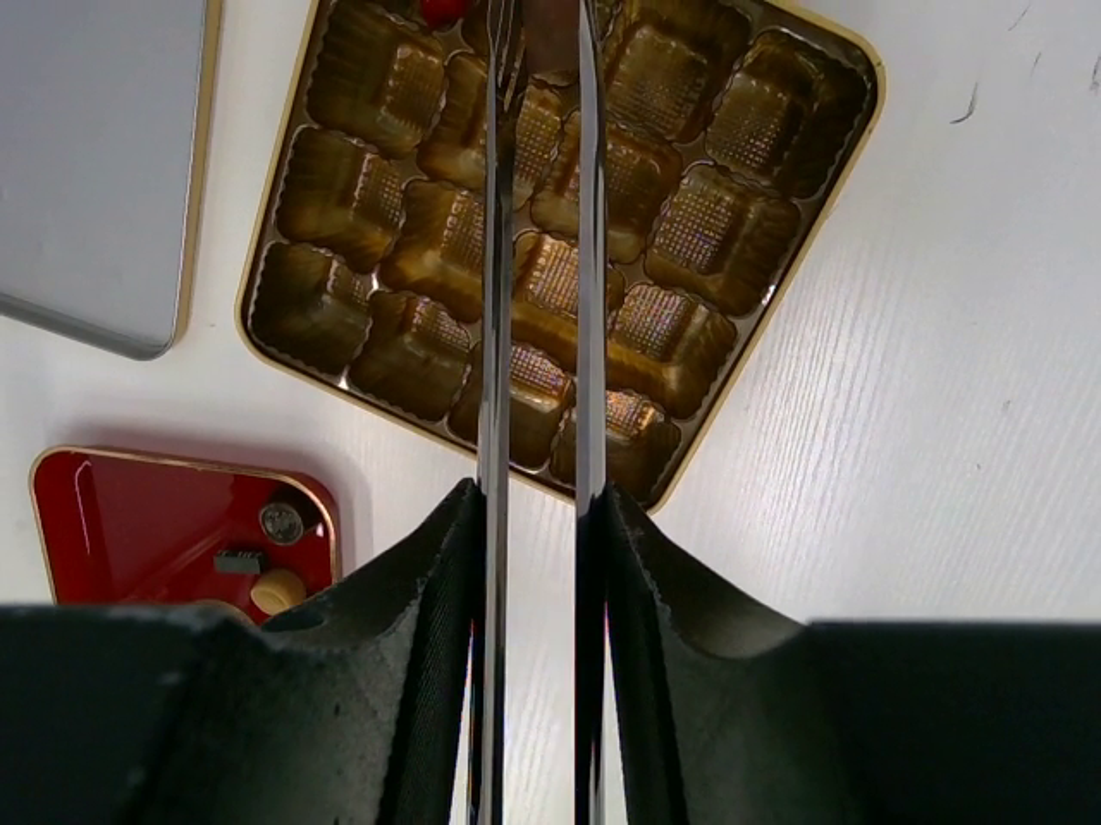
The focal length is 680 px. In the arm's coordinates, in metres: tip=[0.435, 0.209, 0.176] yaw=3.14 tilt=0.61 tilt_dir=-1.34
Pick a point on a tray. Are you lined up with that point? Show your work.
Tray: at (744, 103)
Spot straight below the gripper: (602, 356)
Offset right in the picture ~ 0.052 m
Offset up in the picture ~ 0.100 m
Picture right, in the arm's axes = (cos(yaw), sin(yaw)) = (cos(3.14), sin(3.14)) = (-1.000, 0.002)
Picture up, in the arm's axes = (-sin(yaw), cos(yaw)) = (-0.002, -1.000)
Move = offset right * picture right + offset up * picture up = 0.052 * (-1.000, 0.002) + 0.100 * (-0.002, -1.000) = (-0.052, -0.100) m
Target = tip + move = (0.435, 0.209) + (-0.052, -0.100) = (0.383, 0.109) m
Length of the move = sqrt((-0.052)**2 + (-0.100)**2) = 0.113 m
Lined up (within 0.02 m)? 0.113 >= 0.02, so no
